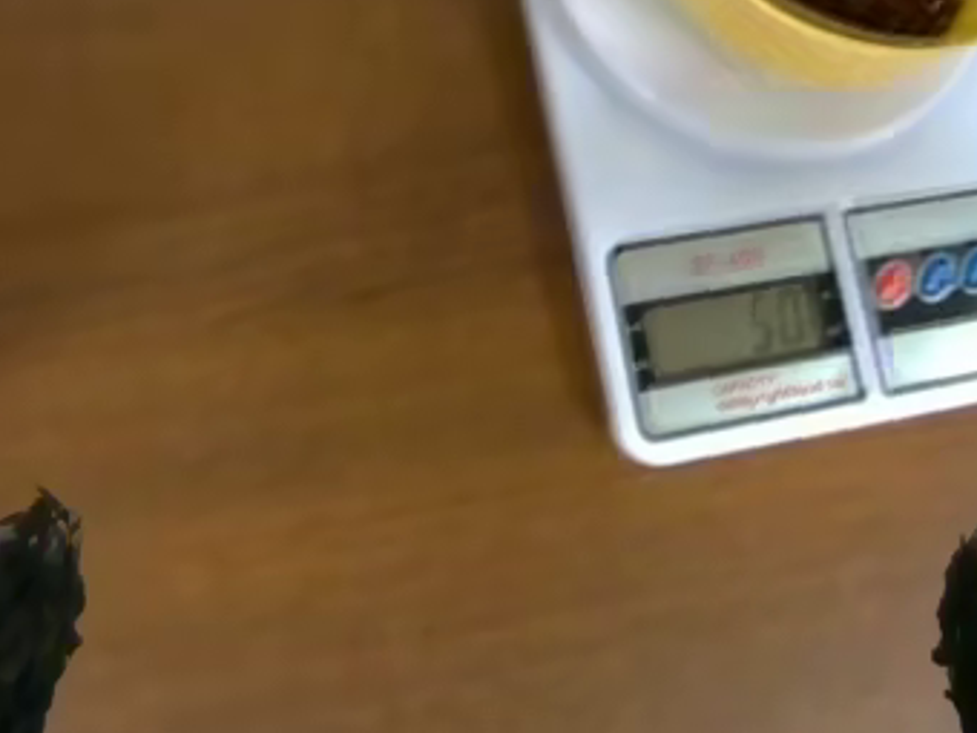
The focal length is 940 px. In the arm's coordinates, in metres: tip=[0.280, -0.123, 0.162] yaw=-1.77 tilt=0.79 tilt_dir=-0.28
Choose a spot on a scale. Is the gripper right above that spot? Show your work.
Scale: at (829, 237)
Spot straight below the gripper: (470, 565)
Gap right in the picture: about 0.102 m
Gap up in the picture: about 0.093 m
Picture right, in the arm's axes = (cos(yaw), sin(yaw)) = (cos(-1.77), sin(-1.77)) = (-0.198, -0.980)
Picture up, in the arm's axes = (-sin(yaw), cos(yaw)) = (0.980, -0.198)
Move = gap right * picture right + gap up * picture up = 0.102 * (-0.198, -0.980) + 0.093 * (0.980, -0.198) = (0.071, -0.118) m
Goal = tip + move = (0.280, -0.123) + (0.071, -0.118) = (0.351, -0.241) m
Length of the move = sqrt(0.071^2 + (-0.118)^2) = 0.138 m
Lined up (within 0.02 m)? 0.138 >= 0.02, so no
